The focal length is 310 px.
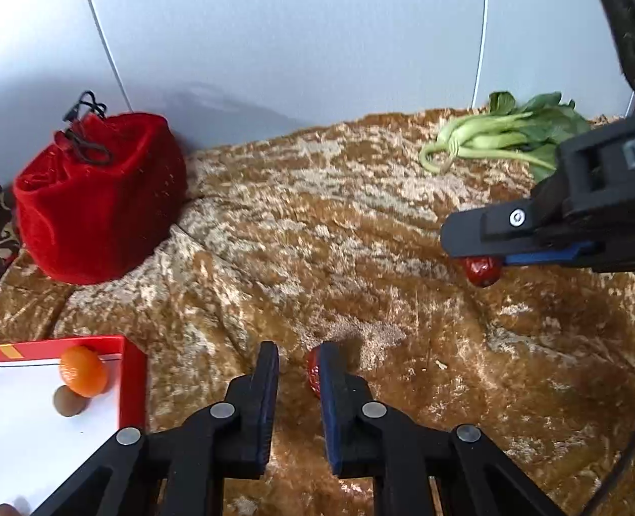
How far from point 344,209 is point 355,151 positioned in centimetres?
9.4

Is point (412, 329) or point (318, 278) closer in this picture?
point (412, 329)

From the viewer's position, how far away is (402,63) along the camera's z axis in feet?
0.891

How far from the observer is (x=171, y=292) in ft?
0.642

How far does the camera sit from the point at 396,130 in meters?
0.306

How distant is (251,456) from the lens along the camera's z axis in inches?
2.41

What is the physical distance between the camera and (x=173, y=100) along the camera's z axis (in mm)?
264

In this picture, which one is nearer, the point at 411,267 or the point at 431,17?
the point at 411,267

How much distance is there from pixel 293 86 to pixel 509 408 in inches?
12.78

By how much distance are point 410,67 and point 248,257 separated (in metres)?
0.258

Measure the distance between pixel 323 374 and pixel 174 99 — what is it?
299 mm

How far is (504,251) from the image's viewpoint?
88mm

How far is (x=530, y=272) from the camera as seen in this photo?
175mm

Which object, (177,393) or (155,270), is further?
(155,270)

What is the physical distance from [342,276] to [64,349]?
202mm

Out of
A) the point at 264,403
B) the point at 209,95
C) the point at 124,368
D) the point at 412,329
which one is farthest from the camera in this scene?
the point at 209,95

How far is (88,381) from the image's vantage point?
0.453ft

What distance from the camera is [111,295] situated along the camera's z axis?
0.659 ft

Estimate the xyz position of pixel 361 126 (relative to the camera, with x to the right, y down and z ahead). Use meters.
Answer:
(0.048, -0.140, 0.311)

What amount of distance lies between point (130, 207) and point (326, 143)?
193mm

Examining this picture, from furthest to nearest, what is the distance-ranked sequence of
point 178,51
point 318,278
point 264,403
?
point 178,51 > point 318,278 > point 264,403

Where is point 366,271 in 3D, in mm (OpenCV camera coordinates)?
(32, 9, 203)

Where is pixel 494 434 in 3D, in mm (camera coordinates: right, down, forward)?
(103, 98, 134)
